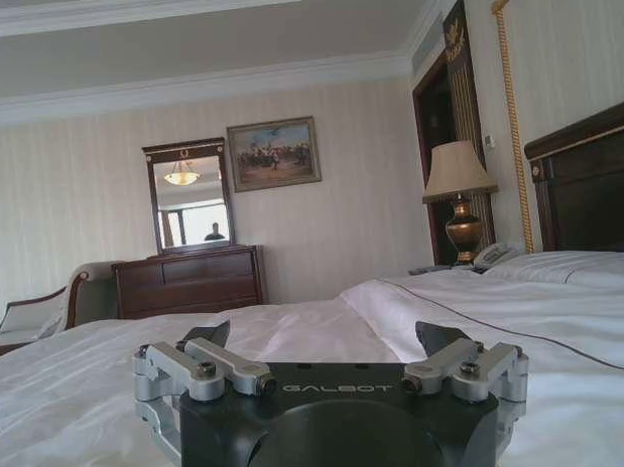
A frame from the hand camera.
Input: Pixel (559,365) nearer to the lens than pixel (142,208)? Answer in JSON.
Output: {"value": true}
Input: Who's farther from the camera here, pixel (56,410) or pixel (381,57)? Answer in JSON.
Output: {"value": "pixel (381,57)"}
Input: please estimate depth for pixel (138,81)
Measure in centimeters. Answer in JSON.
Output: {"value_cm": 340}
Input: Guess how far pixel (243,46) is from the lens. Measure in centimeters. Answer in JSON.
Output: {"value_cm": 309}
Input: Where along the depth axis is pixel (212,175), counting from the camera, in centimeters? Answer in JSON.
Output: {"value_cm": 345}
